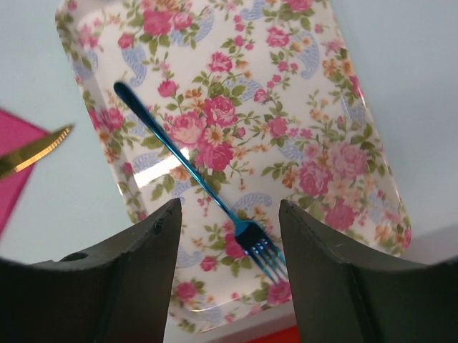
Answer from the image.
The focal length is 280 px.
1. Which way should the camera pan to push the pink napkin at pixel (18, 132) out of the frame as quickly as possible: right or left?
Right
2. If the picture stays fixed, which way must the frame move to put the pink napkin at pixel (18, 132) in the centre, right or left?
Left
